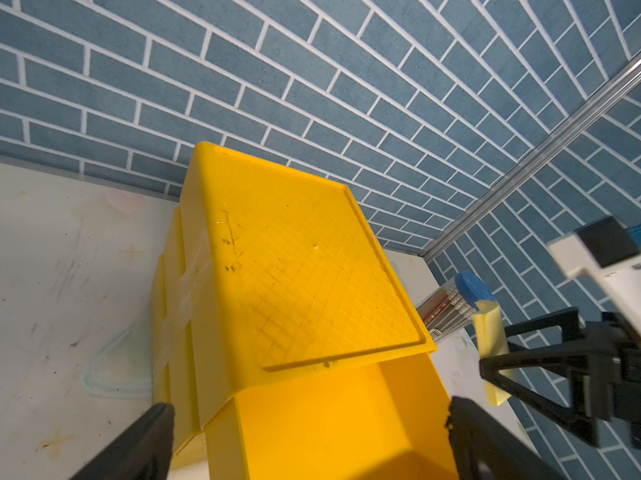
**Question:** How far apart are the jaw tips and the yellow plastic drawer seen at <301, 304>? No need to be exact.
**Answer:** about 11 cm

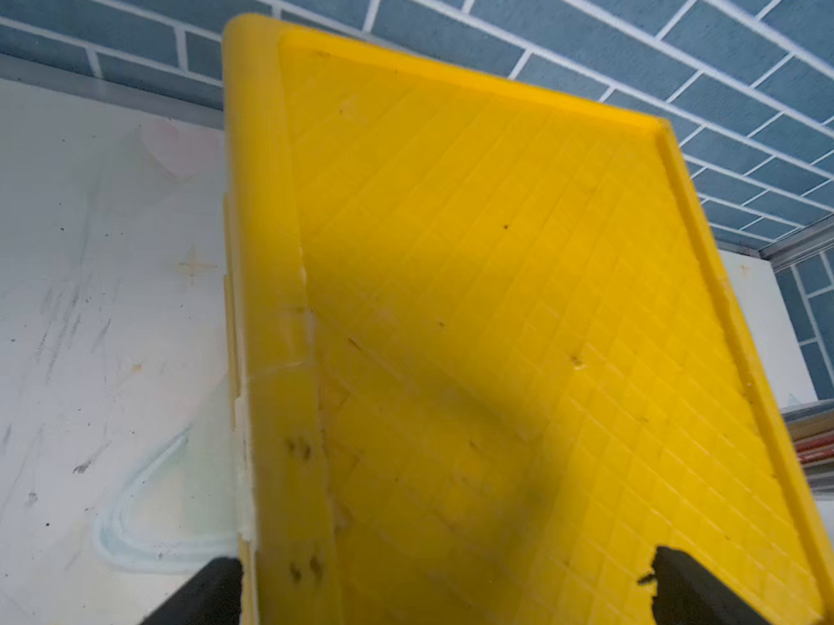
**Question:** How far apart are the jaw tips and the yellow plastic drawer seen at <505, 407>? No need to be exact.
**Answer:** about 4 cm

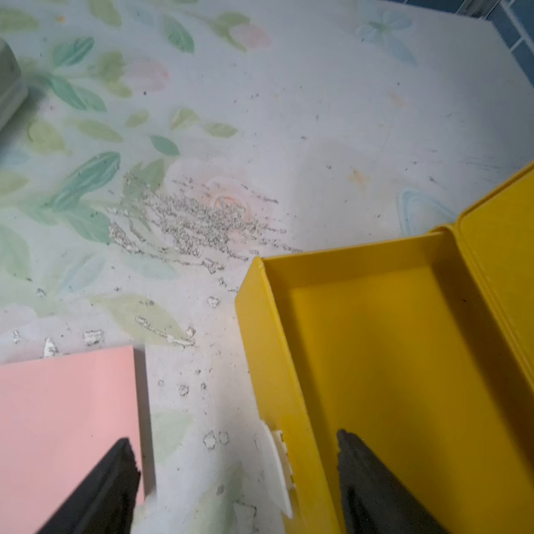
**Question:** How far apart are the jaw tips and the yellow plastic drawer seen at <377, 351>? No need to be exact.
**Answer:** about 16 cm

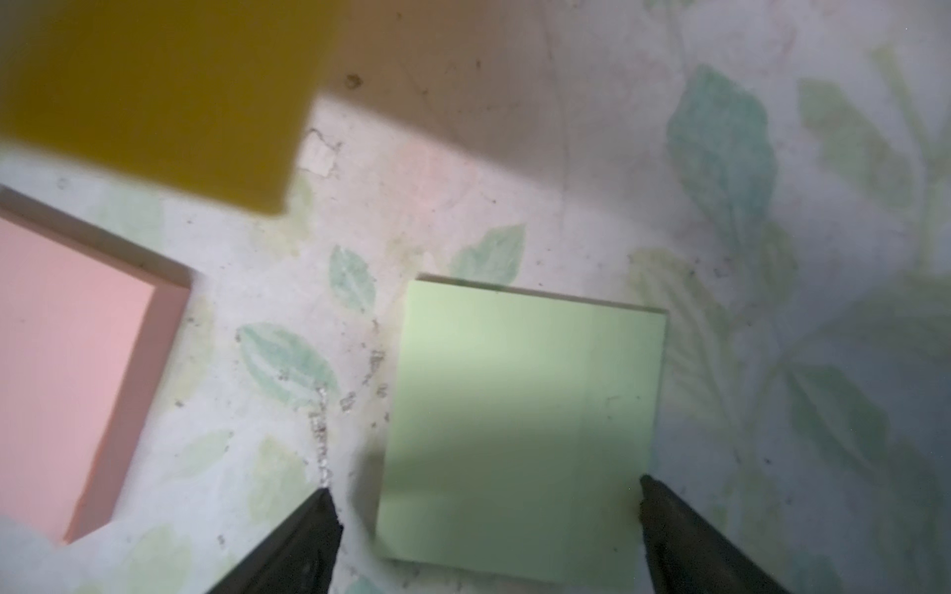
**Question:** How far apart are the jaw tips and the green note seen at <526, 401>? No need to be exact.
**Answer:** about 3 cm

